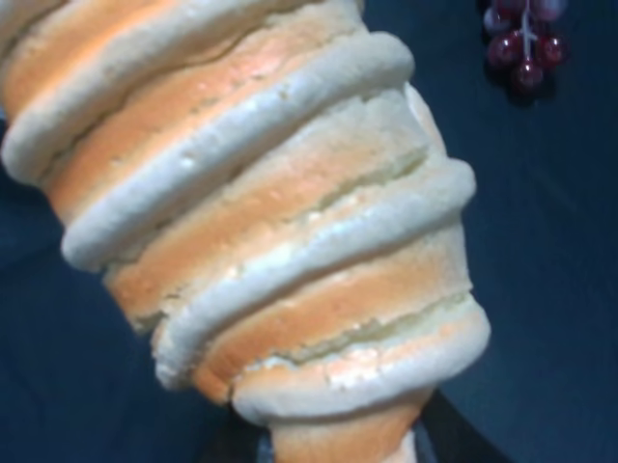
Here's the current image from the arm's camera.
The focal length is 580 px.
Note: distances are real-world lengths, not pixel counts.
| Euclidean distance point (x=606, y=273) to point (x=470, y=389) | 4.3in |
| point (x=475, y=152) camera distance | 13.5in |
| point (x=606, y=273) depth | 13.7in |
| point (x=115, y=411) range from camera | 11.9in |
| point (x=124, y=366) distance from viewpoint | 12.0in |
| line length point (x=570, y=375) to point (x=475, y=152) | 5.5in |
